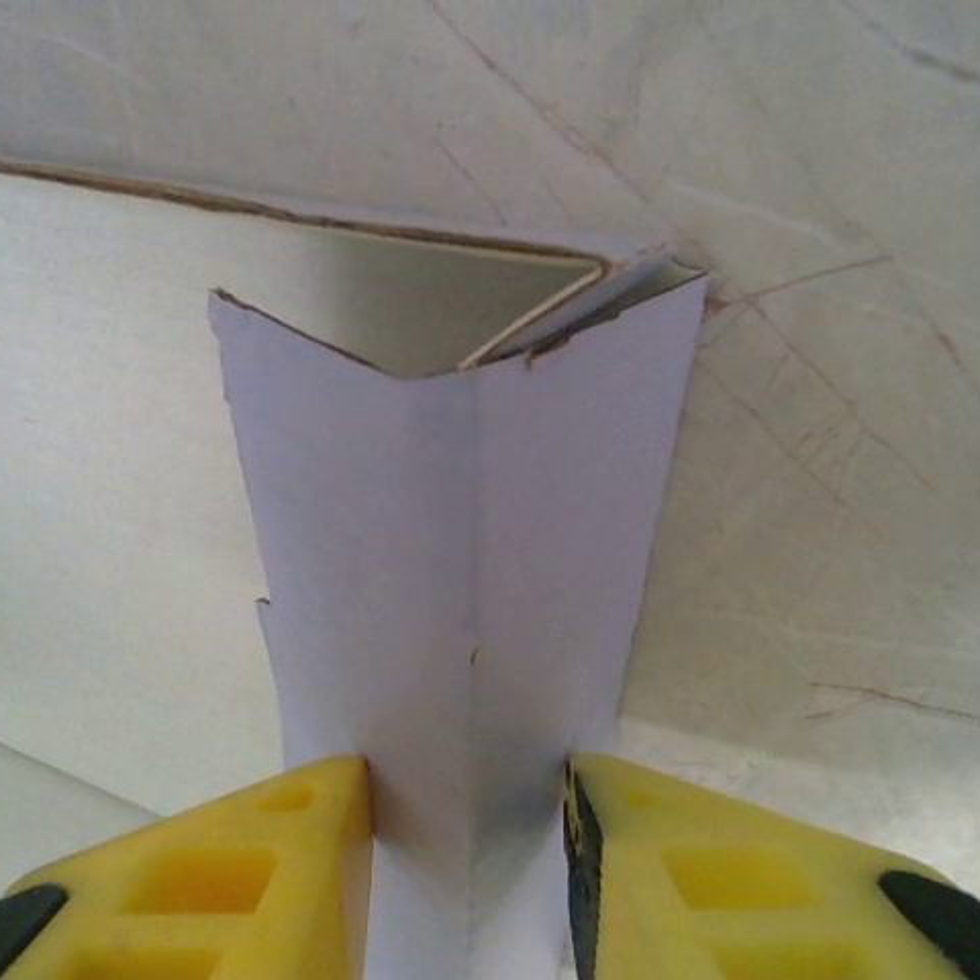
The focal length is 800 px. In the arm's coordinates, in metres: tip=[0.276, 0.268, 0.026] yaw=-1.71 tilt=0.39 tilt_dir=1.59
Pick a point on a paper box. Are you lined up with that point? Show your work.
Paper box: at (456, 554)
Where the gripper would land: (468, 795)
Gap right in the image ≈ 0.003 m
Gap up in the image ≈ 0.039 m
Image right, in the arm's axes = (cos(yaw), sin(yaw)) = (cos(-1.71), sin(-1.71)) = (-0.139, -0.990)
Image up, in the arm's axes = (-sin(yaw), cos(yaw)) = (0.990, -0.139)
Move = gap right * image right + gap up * image up = 0.003 * (-0.139, -0.990) + 0.039 * (0.990, -0.139) = (0.038, -0.008) m
Goal = tip + move = (0.276, 0.268) + (0.038, -0.008) = (0.314, 0.260) m
Distance to move = sqrt(0.038^2 + (-0.008)^2) = 0.039 m
Lined up (within 0.02 m)? 0.039 >= 0.02, so no
